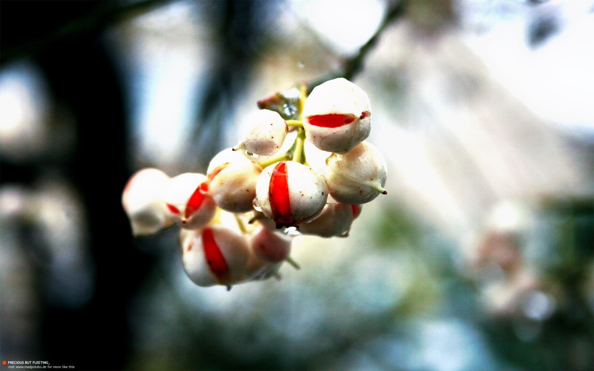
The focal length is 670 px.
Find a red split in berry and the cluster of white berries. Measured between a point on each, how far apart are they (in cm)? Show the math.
Red split in berry: at (280, 194), depth ≈ 7.8 cm
Cluster of white berries: at (266, 189), depth ≈ 8.0 cm
Offset across the image ≈ 0.2 cm
Depth offset = 8.0 - 7.8 = 0.2 cm
Total distance = sqrt(offset across the image^2 + depth offset^2) = sqrt(0.2^2 + 0.2^2) = 0.3 cm
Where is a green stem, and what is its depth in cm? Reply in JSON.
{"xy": [299, 147], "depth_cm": 8.7}
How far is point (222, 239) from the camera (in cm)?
9.7
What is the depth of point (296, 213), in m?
0.080
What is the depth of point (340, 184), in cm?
8.1
